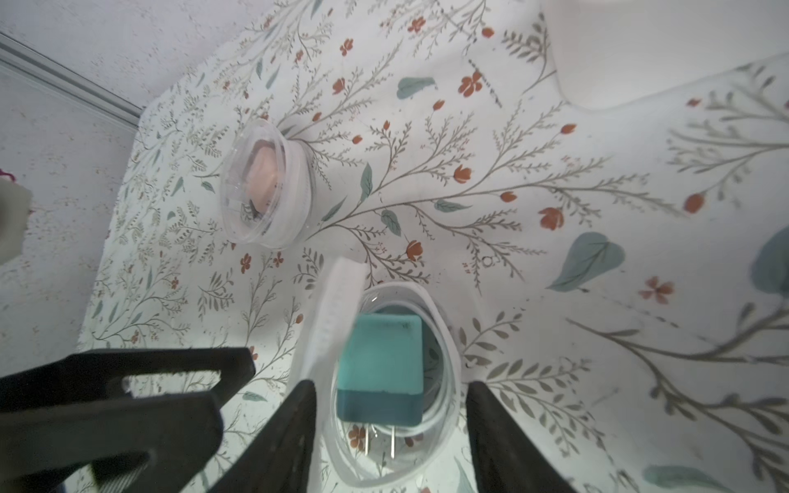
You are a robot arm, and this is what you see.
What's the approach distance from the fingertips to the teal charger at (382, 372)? 3.0 centimeters
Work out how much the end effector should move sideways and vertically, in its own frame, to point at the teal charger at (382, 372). left 0.5 centimeters / down 2.4 centimeters
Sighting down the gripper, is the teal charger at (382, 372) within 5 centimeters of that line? yep
